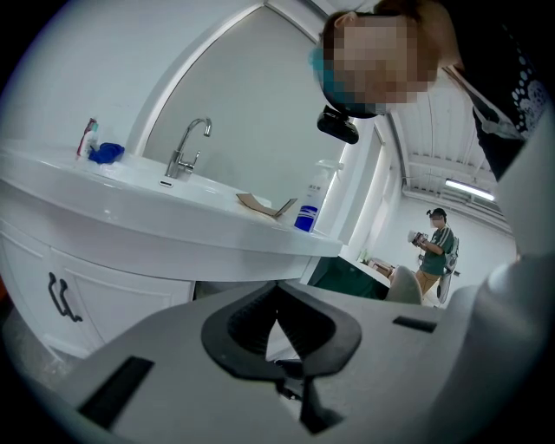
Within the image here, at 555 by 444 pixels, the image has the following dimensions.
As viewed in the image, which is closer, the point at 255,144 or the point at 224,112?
the point at 224,112

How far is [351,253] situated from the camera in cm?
209.6

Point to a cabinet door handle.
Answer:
[59,296]

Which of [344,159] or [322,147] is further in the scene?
[344,159]

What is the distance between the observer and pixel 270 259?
0.282 m

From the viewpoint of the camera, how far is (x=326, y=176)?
37.3cm

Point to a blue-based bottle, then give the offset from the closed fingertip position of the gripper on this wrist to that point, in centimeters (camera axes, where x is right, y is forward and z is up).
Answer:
(306, 211), offset (8.0, 27.1, 7.9)

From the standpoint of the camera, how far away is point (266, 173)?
93.4 cm

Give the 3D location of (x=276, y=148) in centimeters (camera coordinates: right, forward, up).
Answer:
(-0.5, 90.3, 52.9)

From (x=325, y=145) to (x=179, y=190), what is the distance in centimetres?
128.7

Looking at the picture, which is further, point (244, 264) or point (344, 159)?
point (344, 159)

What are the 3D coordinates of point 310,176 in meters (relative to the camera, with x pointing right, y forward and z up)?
(0.321, 1.179, 0.409)

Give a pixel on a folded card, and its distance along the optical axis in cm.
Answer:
(255, 205), 60.7 cm

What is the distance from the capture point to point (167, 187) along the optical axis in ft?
1.239

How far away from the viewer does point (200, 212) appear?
0.478 feet

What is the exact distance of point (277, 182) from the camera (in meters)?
1.010

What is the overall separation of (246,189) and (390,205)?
3.220 meters

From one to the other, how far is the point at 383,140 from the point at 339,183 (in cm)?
174.7

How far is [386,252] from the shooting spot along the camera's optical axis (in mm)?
2913

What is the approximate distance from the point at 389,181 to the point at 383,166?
79.6 centimetres

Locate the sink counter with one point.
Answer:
(147, 204)
